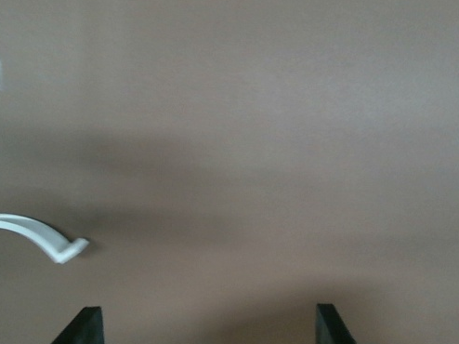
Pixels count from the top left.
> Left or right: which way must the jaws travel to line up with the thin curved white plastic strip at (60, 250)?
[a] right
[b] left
[b]
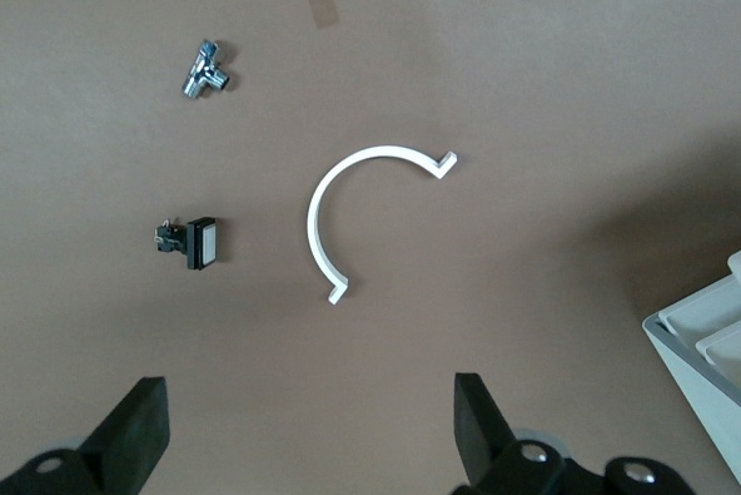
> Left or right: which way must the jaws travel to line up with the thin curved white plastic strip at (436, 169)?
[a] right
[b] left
[a]
